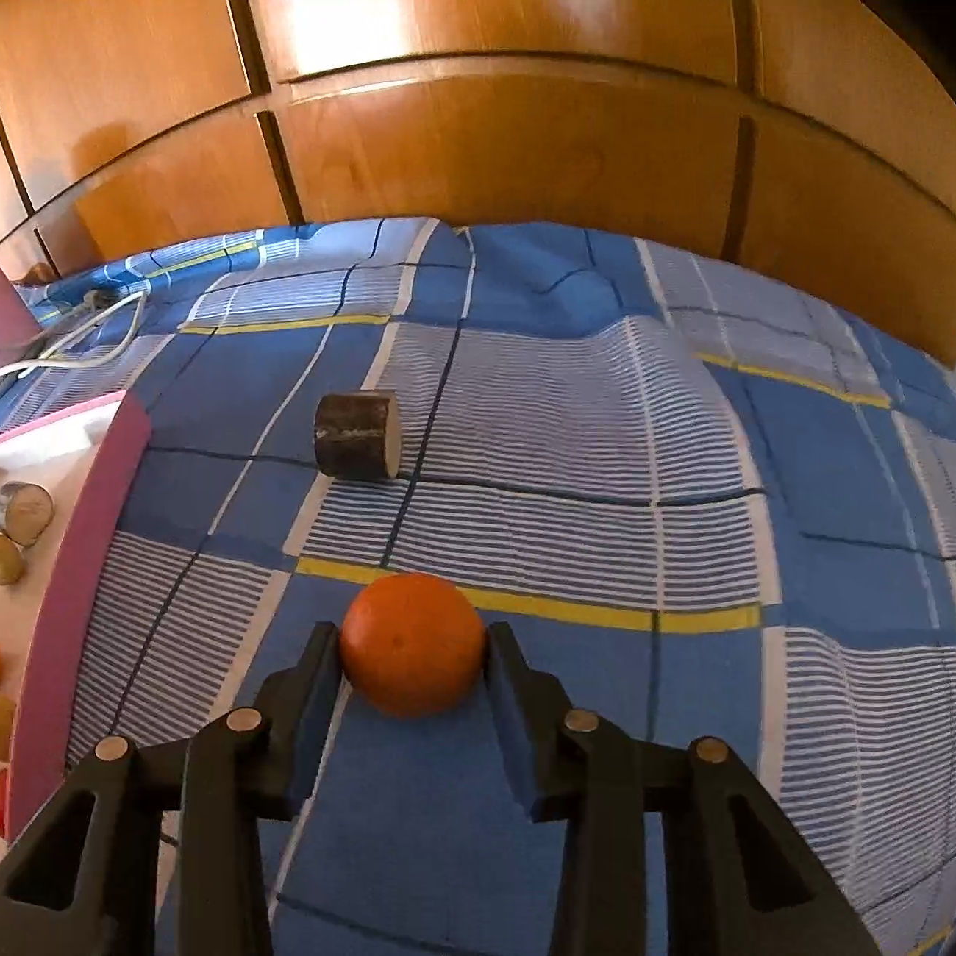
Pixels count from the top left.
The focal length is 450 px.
Since the pink-edged tray seen at x=83, y=453 won't move, the orange seen at x=414, y=638 must go to the left in the image to meet it.
The way the pink-edged tray seen at x=83, y=453 must go, vertically in the frame, to land at the orange seen at x=414, y=638 is down.
versus the orange seen at x=414, y=638, the pink-edged tray seen at x=83, y=453 in camera depth: farther
